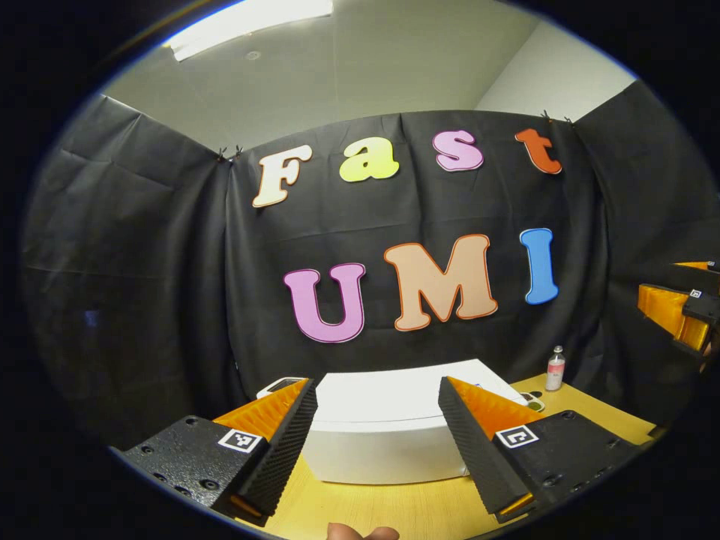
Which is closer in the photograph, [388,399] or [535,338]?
[388,399]

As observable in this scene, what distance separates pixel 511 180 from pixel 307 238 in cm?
80.0

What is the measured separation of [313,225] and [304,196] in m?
0.143

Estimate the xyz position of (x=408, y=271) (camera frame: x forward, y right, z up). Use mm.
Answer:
(752, 154, -7)

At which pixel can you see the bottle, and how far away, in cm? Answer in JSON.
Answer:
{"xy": [556, 367], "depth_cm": 48.1}

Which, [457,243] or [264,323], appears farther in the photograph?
[264,323]

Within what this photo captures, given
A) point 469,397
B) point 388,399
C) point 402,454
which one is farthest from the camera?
point 388,399

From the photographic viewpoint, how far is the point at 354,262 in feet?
2.623

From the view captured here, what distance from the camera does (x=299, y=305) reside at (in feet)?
2.706

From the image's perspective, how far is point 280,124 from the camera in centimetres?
113.8

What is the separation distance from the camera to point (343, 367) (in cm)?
77.4

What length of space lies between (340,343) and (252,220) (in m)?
0.641

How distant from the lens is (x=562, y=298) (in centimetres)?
61.5

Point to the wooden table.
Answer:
(375, 510)

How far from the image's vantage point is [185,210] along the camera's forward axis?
72.1cm

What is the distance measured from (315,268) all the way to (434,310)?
0.432 m

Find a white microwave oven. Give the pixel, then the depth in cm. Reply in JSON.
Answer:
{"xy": [382, 431], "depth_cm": 29.3}

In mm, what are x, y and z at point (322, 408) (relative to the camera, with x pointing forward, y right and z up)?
(362, -71, -282)

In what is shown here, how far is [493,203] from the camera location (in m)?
0.706

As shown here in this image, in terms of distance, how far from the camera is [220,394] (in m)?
0.734
